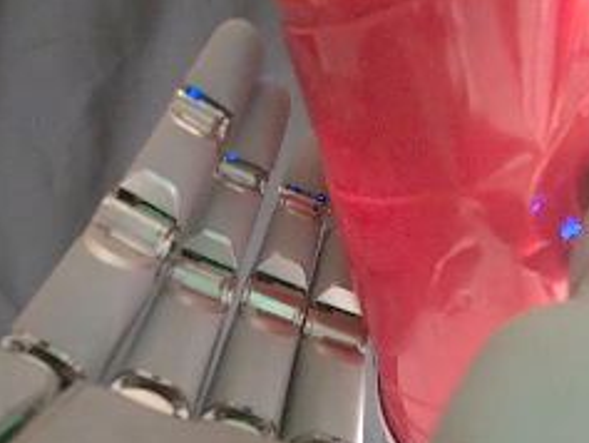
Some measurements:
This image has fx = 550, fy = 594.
What's the camera depth reading for the spot at (510, 11)?
About 8.1 centimetres.
Please compute the straight-line distance between the spot at (510, 11) and the spot at (212, 98).
About 6.2 centimetres.
Estimate how far from the lens the spot at (540, 182) is.
About 8.8 centimetres.
I need to know: is the spot at (535, 33) nearer the camera than the spot at (28, 289) is?
Yes.
At what distance from the camera does the spot at (212, 98) appear?
About 12.0 centimetres.
Check whether the distance from the camera to the spot at (155, 58) is below 81 centimetres.
Yes.
The spot at (155, 58) to the spot at (535, 33), how far?
About 53.3 centimetres.
How far away does the spot at (135, 255) sit from the point where this was shot?
About 10.2 centimetres.
